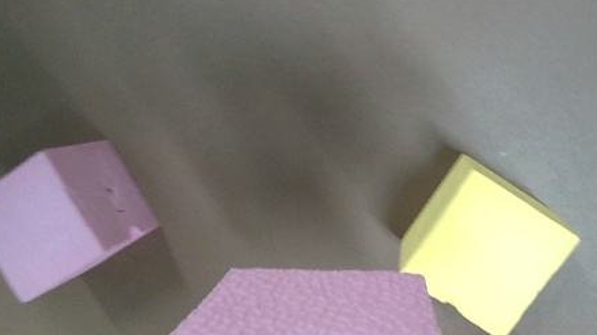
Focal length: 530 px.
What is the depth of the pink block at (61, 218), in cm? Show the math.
True size ~ 6.3 cm
Opposite edges: (26, 161), (91, 266)
Apparent size = sqrt((91 - 26)**2 + (266 - 161)**2) = 123 px
Distance = focal length * true size / apparent size = 530 * 6.3 / 123 = 27.1 cm
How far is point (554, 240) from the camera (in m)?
0.239
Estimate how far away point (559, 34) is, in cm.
28.2
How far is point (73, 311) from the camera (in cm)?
33.6
